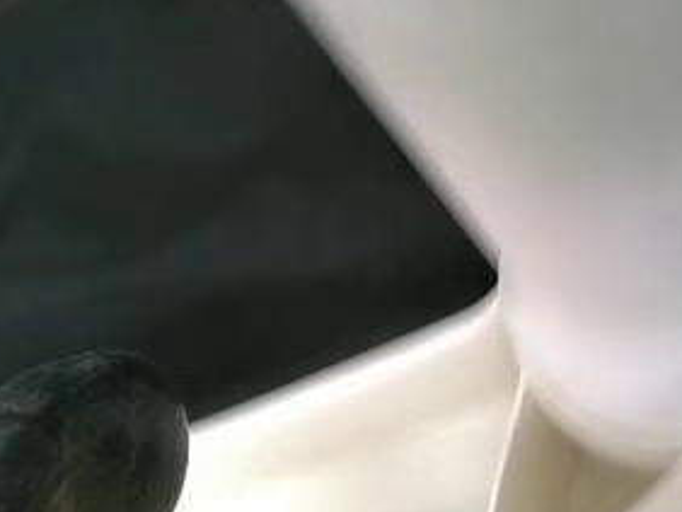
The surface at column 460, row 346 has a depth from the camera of 16.3 cm.
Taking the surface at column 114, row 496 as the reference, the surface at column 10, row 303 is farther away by 16.6 cm.
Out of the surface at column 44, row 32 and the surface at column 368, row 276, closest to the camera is the surface at column 368, row 276.
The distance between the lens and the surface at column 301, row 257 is 21.4 cm.
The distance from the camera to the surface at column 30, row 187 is 26.9 cm.
